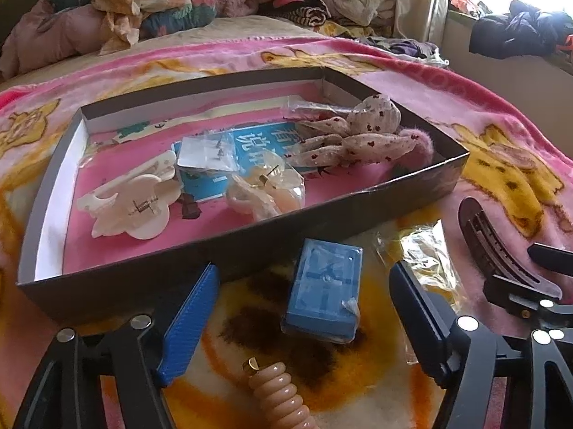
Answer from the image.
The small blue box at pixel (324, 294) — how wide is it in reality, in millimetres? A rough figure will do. approx. 29 mm
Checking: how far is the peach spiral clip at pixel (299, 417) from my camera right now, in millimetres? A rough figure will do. approx. 81 mm
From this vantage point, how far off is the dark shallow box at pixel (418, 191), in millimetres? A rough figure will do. approx. 175 mm
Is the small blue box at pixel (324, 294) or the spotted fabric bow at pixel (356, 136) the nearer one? the small blue box
